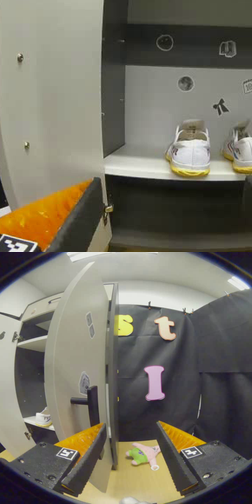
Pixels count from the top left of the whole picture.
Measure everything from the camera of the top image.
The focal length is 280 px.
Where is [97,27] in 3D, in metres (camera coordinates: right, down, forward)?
(-0.047, -0.167, 0.396)

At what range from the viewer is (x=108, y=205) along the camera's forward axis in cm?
54.2

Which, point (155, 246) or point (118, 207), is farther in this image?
point (118, 207)

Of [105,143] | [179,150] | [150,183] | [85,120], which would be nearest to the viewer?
[85,120]

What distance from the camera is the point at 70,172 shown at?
0.363 metres

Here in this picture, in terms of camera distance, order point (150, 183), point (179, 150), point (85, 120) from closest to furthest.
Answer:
point (85, 120) < point (179, 150) < point (150, 183)

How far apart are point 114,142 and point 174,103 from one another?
0.610 ft

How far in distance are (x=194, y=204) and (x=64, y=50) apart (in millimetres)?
501

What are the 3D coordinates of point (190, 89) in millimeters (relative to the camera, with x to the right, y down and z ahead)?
(158, -101, 658)

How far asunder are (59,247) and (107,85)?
0.473 metres

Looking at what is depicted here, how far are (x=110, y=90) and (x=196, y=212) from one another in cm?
36.1

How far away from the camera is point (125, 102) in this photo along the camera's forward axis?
0.706 metres

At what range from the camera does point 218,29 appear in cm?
59.5

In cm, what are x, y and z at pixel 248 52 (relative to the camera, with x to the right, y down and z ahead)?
(29.5, -19.4, 59.7)

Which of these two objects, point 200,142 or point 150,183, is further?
point 150,183

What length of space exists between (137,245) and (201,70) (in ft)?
1.559

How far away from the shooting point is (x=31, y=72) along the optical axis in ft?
0.843

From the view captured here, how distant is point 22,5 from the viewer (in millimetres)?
216

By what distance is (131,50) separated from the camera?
65.8 centimetres

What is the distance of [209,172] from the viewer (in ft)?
1.507

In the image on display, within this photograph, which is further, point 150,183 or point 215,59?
point 150,183

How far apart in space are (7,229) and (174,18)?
632 mm

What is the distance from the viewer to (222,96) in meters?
0.647
